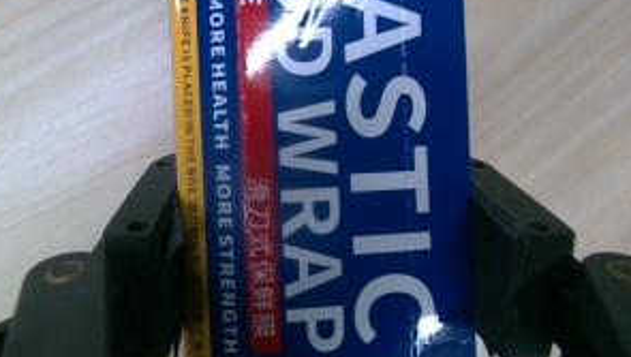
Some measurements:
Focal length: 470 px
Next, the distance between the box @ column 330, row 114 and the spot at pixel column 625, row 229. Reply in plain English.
Straight line: 5.4 inches.
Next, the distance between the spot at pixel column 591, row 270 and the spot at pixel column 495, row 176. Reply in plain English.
Straight line: 1.1 inches.
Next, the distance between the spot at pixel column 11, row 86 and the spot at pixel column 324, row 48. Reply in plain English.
Straight line: 3.5 inches.
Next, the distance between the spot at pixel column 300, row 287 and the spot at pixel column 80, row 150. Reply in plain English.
Straight line: 3.0 inches.
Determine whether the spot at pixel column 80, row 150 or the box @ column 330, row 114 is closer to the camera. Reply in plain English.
The box @ column 330, row 114.
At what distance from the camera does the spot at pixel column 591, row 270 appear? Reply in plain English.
2.8 inches, roughly.
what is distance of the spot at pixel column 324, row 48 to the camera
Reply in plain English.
Somewhere near 3.3 inches.
